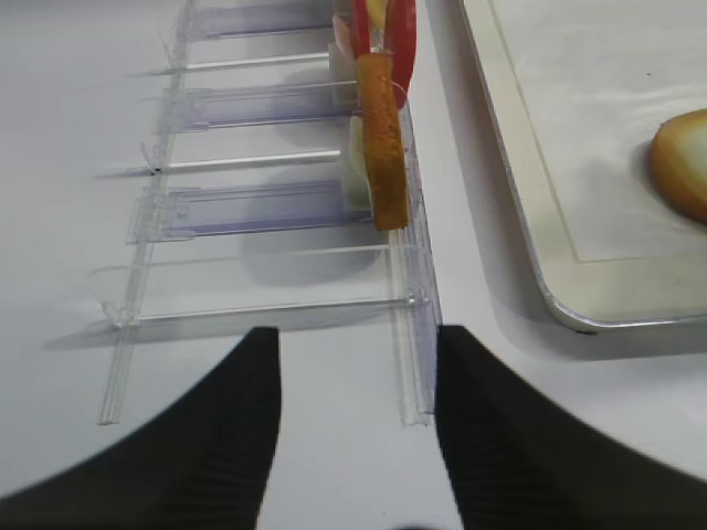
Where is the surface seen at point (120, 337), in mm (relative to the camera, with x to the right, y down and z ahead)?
(-151, 63, 352)

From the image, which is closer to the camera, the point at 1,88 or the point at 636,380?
the point at 636,380

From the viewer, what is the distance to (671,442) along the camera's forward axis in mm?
288

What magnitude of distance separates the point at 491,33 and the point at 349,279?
260mm

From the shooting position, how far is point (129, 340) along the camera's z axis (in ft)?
1.150

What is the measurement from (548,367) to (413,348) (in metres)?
0.078

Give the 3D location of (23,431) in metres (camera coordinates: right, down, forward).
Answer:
(-0.198, 0.114, 0.326)

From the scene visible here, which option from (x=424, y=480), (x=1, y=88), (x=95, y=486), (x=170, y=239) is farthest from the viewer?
(x=1, y=88)

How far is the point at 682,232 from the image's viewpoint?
1.149ft

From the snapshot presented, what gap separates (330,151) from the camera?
427 millimetres

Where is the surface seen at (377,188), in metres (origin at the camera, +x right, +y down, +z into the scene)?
(0.013, -0.029, 0.305)

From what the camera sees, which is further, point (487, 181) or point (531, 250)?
point (487, 181)

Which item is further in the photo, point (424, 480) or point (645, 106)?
point (645, 106)

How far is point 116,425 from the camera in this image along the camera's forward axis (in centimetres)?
32.2

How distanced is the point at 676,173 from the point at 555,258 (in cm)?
9.4

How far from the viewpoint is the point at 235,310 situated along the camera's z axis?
354mm

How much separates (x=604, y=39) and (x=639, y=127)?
10.3 cm

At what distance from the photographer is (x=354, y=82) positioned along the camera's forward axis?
1.400 ft

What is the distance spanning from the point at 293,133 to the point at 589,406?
0.954ft

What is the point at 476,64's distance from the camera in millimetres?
446

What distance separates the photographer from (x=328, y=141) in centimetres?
43.4

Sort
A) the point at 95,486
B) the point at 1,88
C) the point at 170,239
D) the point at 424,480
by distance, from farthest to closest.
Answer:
the point at 1,88 → the point at 170,239 → the point at 424,480 → the point at 95,486

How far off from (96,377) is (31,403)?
0.134 feet
